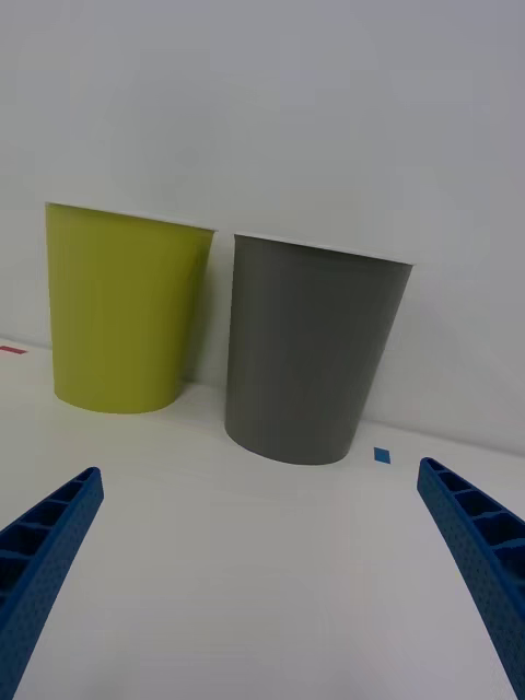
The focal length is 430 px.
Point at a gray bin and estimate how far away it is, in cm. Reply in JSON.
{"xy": [305, 346], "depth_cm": 42.2}
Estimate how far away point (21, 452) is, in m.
0.397
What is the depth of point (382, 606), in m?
0.293
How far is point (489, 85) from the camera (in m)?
0.494
